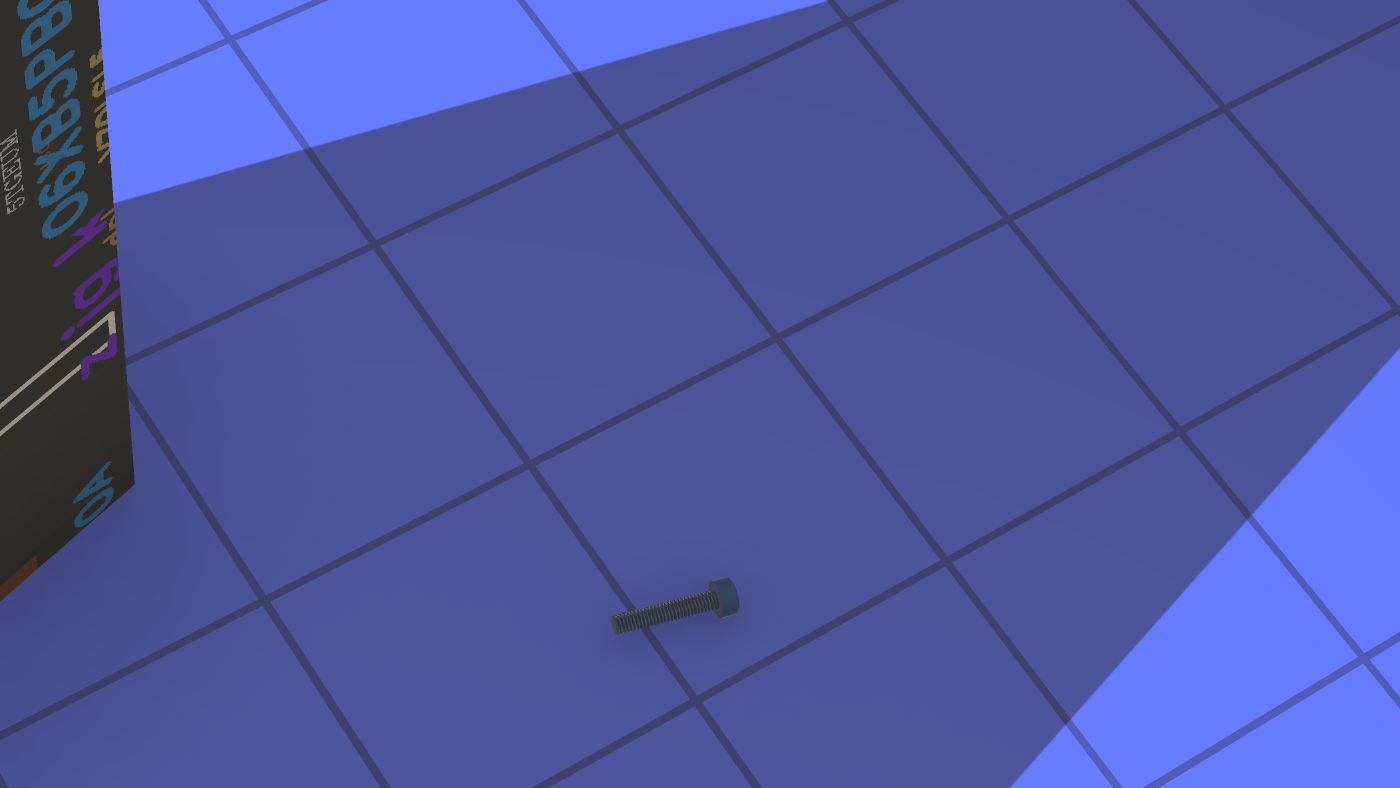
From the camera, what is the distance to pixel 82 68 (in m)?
0.37

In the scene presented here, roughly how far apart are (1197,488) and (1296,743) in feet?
0.14

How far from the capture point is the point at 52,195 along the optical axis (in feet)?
1.27

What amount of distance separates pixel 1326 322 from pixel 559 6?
0.13 metres

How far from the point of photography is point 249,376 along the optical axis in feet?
1.56

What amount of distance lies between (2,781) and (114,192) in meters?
0.10

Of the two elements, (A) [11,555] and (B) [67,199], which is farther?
(A) [11,555]

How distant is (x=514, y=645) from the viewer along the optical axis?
0.46m

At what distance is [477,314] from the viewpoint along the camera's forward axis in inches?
19.18

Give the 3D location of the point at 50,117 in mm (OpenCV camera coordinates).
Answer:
(-77, -33, 376)

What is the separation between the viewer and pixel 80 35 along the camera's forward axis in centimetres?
36.9

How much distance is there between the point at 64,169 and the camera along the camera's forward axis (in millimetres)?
387

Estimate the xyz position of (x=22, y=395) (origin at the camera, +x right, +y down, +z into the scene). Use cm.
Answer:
(-8.9, 0.0, 41.6)

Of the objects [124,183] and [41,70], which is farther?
[124,183]

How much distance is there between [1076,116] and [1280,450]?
6.7 centimetres

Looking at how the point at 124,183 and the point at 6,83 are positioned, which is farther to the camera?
the point at 124,183

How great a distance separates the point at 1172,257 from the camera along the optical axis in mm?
508
